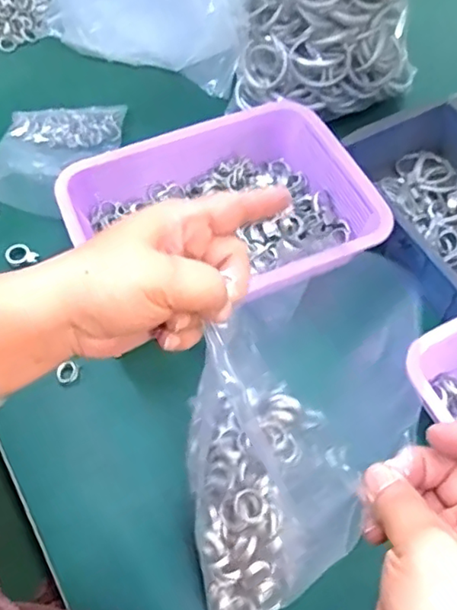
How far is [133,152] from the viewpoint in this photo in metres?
0.637

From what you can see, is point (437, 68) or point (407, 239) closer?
point (407, 239)

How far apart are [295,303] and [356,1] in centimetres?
34.0

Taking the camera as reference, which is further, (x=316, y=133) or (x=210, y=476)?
(x=316, y=133)

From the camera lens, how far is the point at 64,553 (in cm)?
54.3

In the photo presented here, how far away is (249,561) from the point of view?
41.8cm

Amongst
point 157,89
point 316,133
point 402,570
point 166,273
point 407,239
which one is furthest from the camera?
point 157,89

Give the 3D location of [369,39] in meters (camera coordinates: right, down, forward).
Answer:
(0.161, -0.302, 0.666)

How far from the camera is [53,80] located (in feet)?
2.568

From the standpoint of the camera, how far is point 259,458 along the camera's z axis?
0.447 m

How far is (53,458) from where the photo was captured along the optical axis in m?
0.561

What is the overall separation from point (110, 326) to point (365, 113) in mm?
591

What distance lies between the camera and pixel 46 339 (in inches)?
10.92

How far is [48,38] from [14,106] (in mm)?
117

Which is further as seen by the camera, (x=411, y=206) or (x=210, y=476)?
(x=411, y=206)

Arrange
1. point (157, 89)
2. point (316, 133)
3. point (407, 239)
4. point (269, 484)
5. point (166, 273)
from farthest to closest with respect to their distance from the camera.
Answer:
point (157, 89), point (316, 133), point (407, 239), point (269, 484), point (166, 273)

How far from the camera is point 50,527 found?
54.7 cm

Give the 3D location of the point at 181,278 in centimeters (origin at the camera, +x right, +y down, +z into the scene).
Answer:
(-2.2, -1.2, 26.9)

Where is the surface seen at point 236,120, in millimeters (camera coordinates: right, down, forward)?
(9, -211, 666)

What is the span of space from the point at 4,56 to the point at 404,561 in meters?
0.839

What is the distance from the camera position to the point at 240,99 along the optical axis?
2.467 ft

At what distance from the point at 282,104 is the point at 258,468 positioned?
1.393 ft

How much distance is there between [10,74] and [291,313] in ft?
1.692
